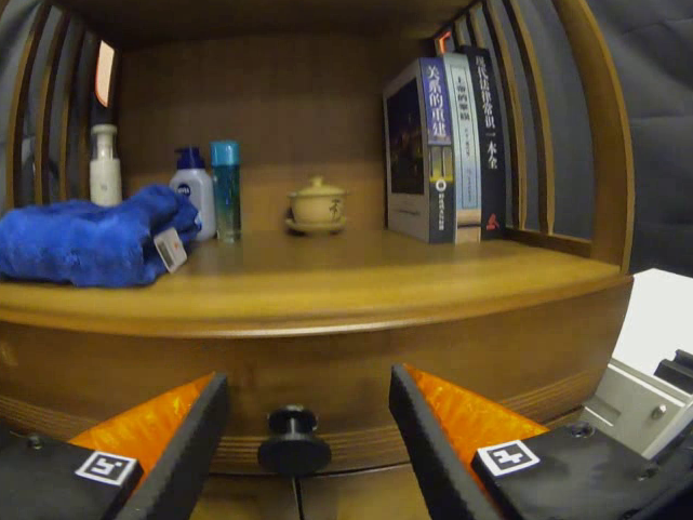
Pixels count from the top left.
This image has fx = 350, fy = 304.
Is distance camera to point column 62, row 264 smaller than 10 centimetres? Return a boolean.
false

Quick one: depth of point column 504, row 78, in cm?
34.8

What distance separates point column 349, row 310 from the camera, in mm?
201

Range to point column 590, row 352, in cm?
23.6

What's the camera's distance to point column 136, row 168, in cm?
48.6

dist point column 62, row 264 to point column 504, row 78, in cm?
50.3

